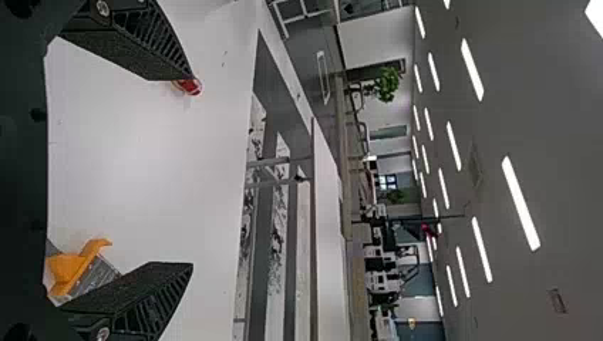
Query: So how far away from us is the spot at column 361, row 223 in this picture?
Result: Approx. 7.05 metres
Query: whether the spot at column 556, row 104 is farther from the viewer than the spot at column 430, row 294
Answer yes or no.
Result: No
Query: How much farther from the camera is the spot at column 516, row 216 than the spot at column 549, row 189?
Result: Approx. 0.96 metres
